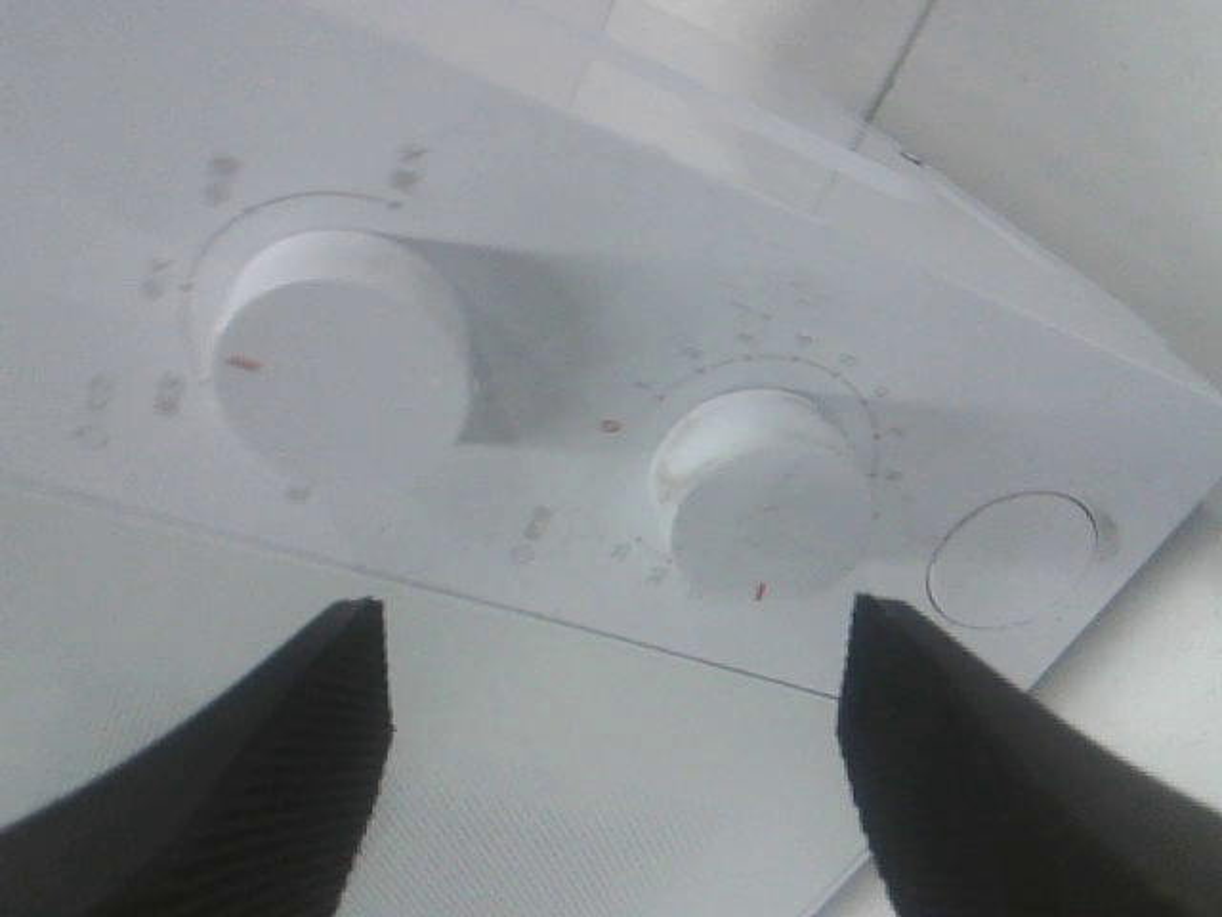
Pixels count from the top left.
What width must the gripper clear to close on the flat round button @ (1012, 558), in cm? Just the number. 3.4
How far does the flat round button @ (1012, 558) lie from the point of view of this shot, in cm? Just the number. 18.9
